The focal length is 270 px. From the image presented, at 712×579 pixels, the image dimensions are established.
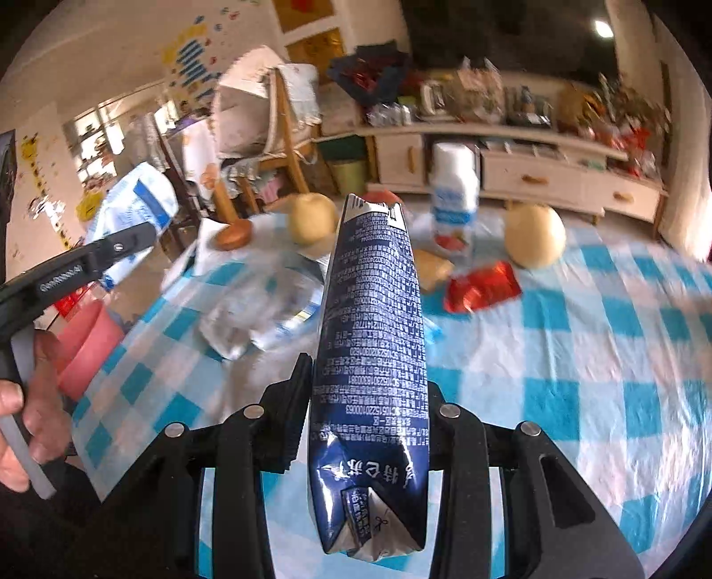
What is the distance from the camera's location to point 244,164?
133.9 centimetres

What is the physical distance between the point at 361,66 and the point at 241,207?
1135 millimetres

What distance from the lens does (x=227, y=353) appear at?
0.263m

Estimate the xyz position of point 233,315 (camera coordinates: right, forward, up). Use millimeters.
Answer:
(-136, 293, -27)

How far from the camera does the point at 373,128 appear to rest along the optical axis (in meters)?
1.193

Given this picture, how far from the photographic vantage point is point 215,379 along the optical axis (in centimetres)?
24.8

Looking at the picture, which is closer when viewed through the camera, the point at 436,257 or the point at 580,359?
the point at 580,359

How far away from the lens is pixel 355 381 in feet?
0.251

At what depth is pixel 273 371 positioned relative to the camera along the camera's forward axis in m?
0.245

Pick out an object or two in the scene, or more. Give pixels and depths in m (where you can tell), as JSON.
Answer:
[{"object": "red wrapper", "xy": [483, 287], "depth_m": 0.242}, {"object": "white drink bottle", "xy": [456, 200], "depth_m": 0.263}, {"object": "crumpled clear plastic bottle", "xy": [263, 307]}, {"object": "dark blue carton", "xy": [372, 339], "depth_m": 0.083}]

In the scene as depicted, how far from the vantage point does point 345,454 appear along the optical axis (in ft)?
0.214

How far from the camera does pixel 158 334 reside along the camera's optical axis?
32.1 cm

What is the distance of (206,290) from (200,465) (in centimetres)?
36.8

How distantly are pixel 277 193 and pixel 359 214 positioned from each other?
1931 millimetres

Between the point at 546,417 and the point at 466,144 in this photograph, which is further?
the point at 466,144

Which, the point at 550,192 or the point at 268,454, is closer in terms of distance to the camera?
the point at 268,454

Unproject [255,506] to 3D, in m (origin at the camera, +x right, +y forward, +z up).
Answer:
(-0.021, 0.043, -0.047)

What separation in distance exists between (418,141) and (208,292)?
1200mm
